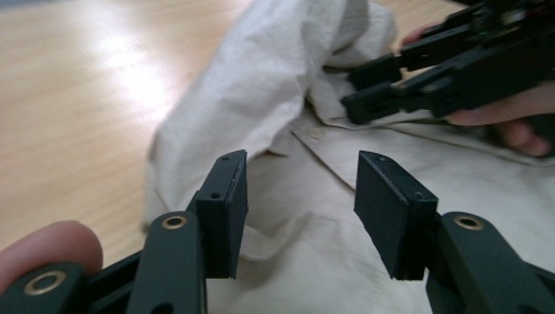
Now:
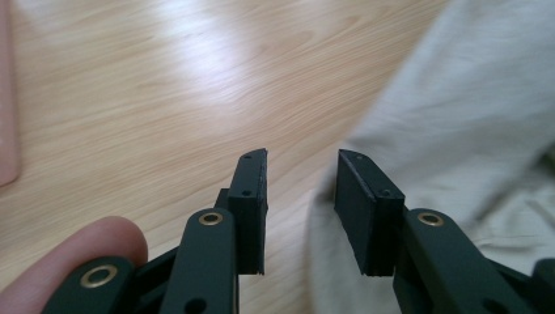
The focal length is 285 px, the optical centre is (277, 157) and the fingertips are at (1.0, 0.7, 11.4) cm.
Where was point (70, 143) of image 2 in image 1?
[7, 163]
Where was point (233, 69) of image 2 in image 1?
[166, 93]
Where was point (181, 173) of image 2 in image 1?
[122, 179]
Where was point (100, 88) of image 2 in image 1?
[35, 114]
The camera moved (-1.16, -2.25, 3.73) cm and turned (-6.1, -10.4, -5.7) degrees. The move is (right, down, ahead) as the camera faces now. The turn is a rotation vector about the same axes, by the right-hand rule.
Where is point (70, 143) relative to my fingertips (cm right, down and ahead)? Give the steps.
In image 1: (7, 163)
Lens distortion: small
Corrected for the turn = (7, 163) rotated by (6.1, 10.4, 5.7) degrees = (92, 113)
Shift in y = 113 - 143 = -30 px
Pixels from centre = 113 - 157 = -44 px
Depth = (focal length · move down - pixels from centre · move ahead) / shift = (285 · (-2.25) - (-44) · 3.73) / (-30) = (-641.25 - (-164.12)) / (-30) = -477.13 / (-30) = 15.9 cm
Right of the camera ≈ -11.7 cm
Down from the camera ≈ -0.8 cm
Offset = (right, down, depth) - fingertips = (-11.7, -0.8, 15.9) - (1.0, 0.7, 11.4) = (-12.7, -1.5, 4.5) cm
Is that point where the fingertips would close? no
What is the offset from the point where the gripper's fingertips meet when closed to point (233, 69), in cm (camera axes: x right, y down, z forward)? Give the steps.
In image 1: (166, 93)
Lens distortion: small
Corrected for the turn = (166, 93) rotated by (6.1, 10.4, 5.7) degrees = (228, 56)
Shift in y = 56 - 69 = -13 px
Pixels from centre = 56 - 157 = -101 px
Depth = (focal length · move down - pixels from centre · move ahead) / shift = (285 · (-2.25) - (-101) · 3.73) / (-13) = (-641.25 - (-376.73)) / (-13) = -264.52 / (-13) = 20.3 cm
Right of the camera = (x - centre x) · depth / focal length = (233 - 277) · 20.3 / 285 = -3.1 cm
Down from the camera = (y - centre y) · depth / focal length = (69 - 157) · 20.3 / 285 = -6.3 cm
Offset = (right, down, depth) - fingertips = (-3.1, -6.3, 20.3) - (1.0, 0.7, 11.4) = (-4.1, -7.0, 8.9) cm
Is that point where the fingertips would close? no
